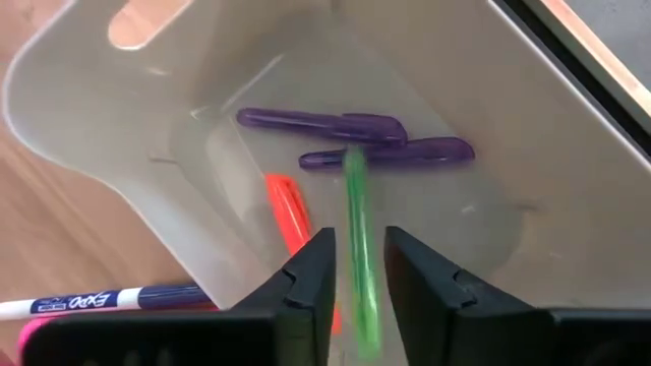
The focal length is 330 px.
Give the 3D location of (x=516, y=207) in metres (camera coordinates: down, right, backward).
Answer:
(0.012, 0.094, -0.168)

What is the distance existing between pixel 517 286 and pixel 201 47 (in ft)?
0.647

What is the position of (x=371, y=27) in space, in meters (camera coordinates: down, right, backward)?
(-0.078, 0.020, -0.165)

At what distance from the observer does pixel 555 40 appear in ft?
0.539

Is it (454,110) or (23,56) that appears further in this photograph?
(454,110)

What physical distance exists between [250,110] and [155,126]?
0.159 ft

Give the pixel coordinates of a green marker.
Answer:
[358, 220]

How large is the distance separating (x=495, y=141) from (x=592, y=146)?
4.6 cm

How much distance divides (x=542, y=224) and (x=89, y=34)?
20.6 centimetres

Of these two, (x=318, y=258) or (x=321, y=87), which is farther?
(x=321, y=87)

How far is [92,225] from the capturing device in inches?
7.25

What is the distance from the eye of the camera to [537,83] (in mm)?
106

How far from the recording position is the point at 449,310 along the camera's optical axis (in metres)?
0.059

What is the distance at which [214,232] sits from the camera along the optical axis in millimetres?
161

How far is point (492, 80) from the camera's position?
0.123m

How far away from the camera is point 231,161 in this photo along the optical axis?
0.178 metres

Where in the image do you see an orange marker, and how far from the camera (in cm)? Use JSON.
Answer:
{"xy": [287, 207], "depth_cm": 17.0}

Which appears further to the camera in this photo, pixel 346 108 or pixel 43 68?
pixel 346 108

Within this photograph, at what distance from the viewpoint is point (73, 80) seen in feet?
0.381
